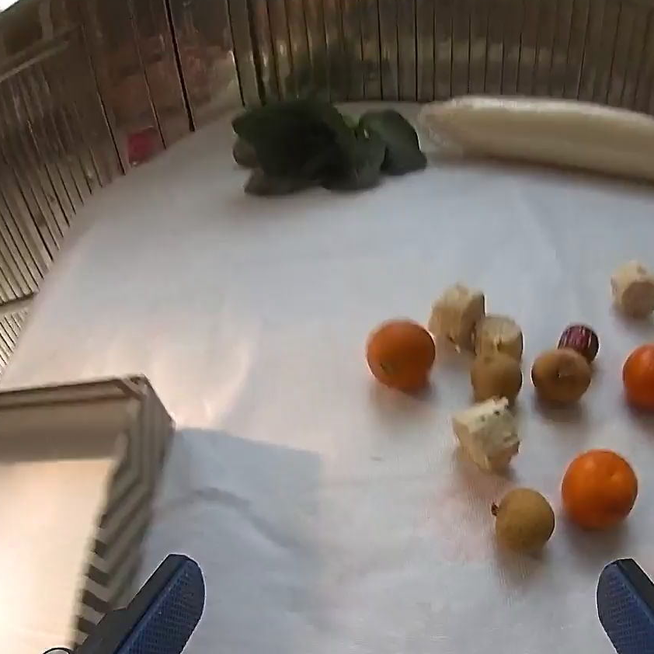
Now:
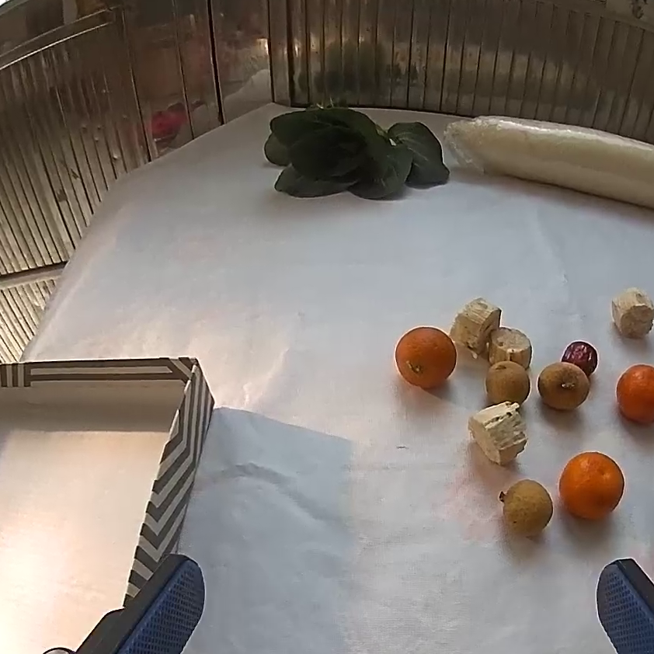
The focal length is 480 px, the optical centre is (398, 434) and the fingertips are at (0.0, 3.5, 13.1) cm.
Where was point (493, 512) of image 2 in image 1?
[485, 527]
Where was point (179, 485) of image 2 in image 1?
[131, 516]
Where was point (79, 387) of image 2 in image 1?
[36, 415]
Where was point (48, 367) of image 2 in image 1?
[6, 397]
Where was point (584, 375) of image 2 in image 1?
[584, 362]
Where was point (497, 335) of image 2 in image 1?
[482, 324]
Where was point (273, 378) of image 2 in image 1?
[236, 391]
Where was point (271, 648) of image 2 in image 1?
out of view
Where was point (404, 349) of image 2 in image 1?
[375, 346]
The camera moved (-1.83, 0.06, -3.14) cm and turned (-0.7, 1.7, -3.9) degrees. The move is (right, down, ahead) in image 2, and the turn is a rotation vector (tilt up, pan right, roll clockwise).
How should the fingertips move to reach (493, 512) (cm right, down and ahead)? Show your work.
Match in image 1: (485, 527)
Lens distortion: small
Without the rotation = (485, 527) rotated by (0.7, -1.7, 3.9) degrees = (464, 526)
Shift in x = 464 − 493 = -29 px
Pixels from centre = 464 − 398 = 66 px
Depth = (focal length × move right − pixels from centre × move ahead) ÷ shift = (480 × (-1.83) − 66 × (-3.14)) ÷ (-29) = (-878.4 − (-207.24)) ÷ (-29) = -671.16 ÷ (-29) = 23.1 cm
Right of the camera = (x − centre x) × depth ÷ focal length = (493 − 398) × 23.1 ÷ 480 = 4.6 cm
Down from the camera = (y − centre y) × depth ÷ focal length = (512 − 434) × 23.1 ÷ 480 = 3.8 cm
From the fingertips = (right, down, depth) − fingertips = (4.6, 3.8, 23.1) − (0.0, 3.5, 13.1) = (4.6, 0.3, 10.0) cm
Between the fingers? no
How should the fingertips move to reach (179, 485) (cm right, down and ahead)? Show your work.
Match in image 1: (131, 516)
Lens distortion: too large to triangulate
Depth by eye ≈ 20.5 cm
Right of the camera ≈ -10.1 cm
Down from the camera ≈ 2.3 cm
From the fingertips = (right, down, depth) − fingertips = (-10.1, 2.3, 20.5) − (0.0, 3.5, 13.1) = (-10.1, -1.2, 7.4) cm
Between the fingers? no
